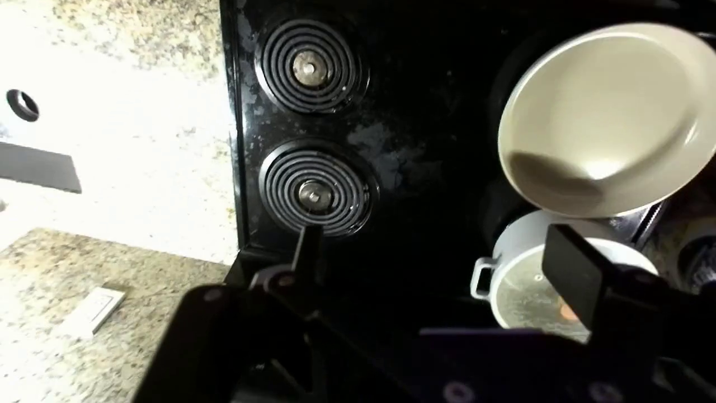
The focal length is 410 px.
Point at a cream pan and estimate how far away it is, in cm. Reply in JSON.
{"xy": [603, 112], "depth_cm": 61.1}
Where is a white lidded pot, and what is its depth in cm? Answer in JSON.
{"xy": [514, 245], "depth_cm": 66.9}
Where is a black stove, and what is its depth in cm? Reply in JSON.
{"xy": [425, 139], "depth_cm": 67.7}
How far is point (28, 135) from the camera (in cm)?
86.3
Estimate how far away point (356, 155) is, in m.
0.71
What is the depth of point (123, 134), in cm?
82.3
